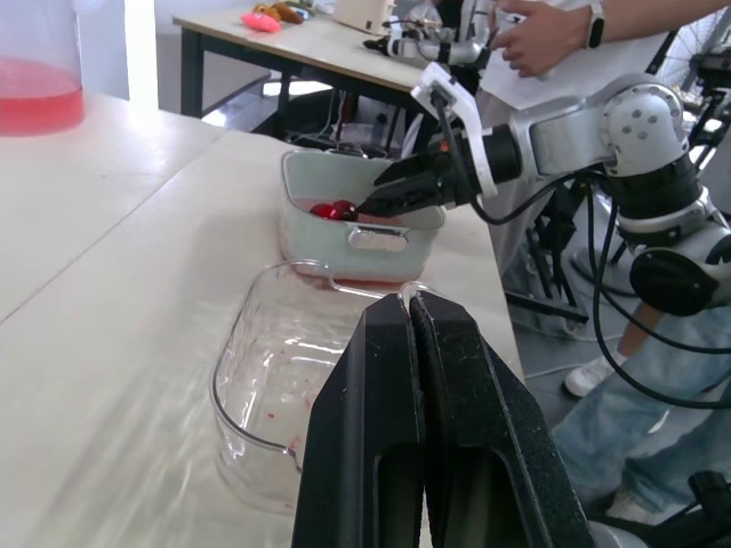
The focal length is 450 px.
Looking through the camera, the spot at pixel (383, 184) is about 444 mm away.
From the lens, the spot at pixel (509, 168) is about 352 mm away.
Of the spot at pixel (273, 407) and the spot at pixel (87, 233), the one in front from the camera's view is the spot at pixel (273, 407).
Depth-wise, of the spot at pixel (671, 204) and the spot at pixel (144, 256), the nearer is the spot at pixel (671, 204).
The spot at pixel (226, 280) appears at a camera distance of 387 mm.
